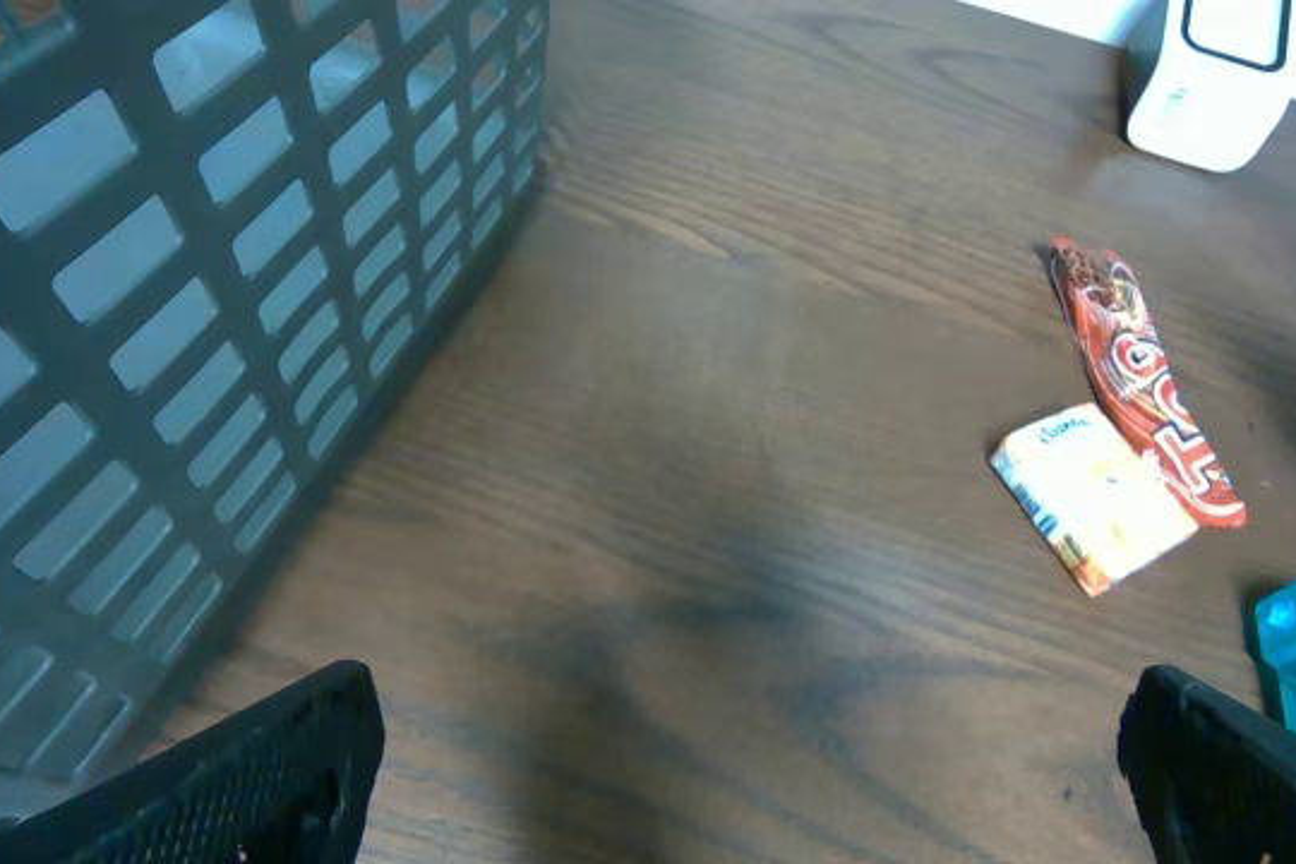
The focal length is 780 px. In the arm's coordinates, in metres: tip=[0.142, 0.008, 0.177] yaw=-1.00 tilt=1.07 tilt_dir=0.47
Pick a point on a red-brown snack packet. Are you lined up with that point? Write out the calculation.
Red-brown snack packet: at (1095, 286)
Going straight down, the gripper lands: below the picture
Offset right in the picture ≈ 0.216 m
Offset up in the picture ≈ 0.273 m
Picture right, in the arm's axes = (cos(yaw), sin(yaw)) = (cos(-1.00), sin(-1.00)) = (0.540, -0.841)
Picture up, in the arm's axes = (-sin(yaw), cos(yaw)) = (0.841, 0.540)
Move = offset right × picture right + offset up × picture up = 0.216 × (0.540, -0.841) + 0.273 × (0.841, 0.540) = (0.346, -0.034) m
New position = tip + move = (0.142, 0.008) + (0.346, -0.034) = (0.488, -0.026) m
Distance to move = √(0.346² + (-0.034)²) = 0.348 m
Lined up (within 0.02 m)? 0.348 ≥ 0.02, so no
